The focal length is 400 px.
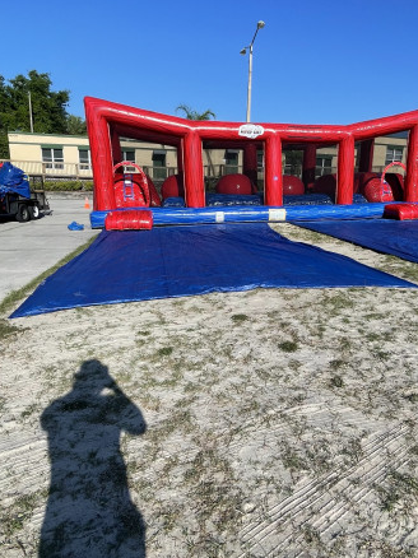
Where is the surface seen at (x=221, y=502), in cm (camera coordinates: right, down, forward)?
(7, 107, 194)

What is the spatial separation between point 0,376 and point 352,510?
2.70m

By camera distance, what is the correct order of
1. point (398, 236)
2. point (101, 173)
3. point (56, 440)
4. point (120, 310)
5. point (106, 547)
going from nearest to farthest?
point (106, 547) < point (56, 440) < point (120, 310) < point (398, 236) < point (101, 173)

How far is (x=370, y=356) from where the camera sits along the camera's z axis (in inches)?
131

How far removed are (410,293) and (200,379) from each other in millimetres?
3390

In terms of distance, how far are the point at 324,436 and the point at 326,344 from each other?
1347 mm

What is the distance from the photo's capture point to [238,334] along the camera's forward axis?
391cm

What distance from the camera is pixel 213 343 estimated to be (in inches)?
147

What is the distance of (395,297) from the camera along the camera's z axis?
4880 mm

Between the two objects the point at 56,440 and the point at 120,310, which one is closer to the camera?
the point at 56,440

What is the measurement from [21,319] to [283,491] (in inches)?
139

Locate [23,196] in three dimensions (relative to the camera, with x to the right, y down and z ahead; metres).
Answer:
(-6.40, -2.91, 14.74)

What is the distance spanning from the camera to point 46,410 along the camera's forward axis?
277cm

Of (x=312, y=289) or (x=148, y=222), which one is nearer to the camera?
(x=312, y=289)

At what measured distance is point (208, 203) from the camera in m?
12.4

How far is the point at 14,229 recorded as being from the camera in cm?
1252

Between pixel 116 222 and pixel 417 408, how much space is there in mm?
8796

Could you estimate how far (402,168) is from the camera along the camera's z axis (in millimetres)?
12647

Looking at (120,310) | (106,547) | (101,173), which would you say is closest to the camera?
(106,547)

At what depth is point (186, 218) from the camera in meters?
11.1

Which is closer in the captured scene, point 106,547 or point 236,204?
point 106,547

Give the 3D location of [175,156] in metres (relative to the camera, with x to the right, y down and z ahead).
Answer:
(-1.06, -4.11, 13.41)

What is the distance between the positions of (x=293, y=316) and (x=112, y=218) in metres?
7.05
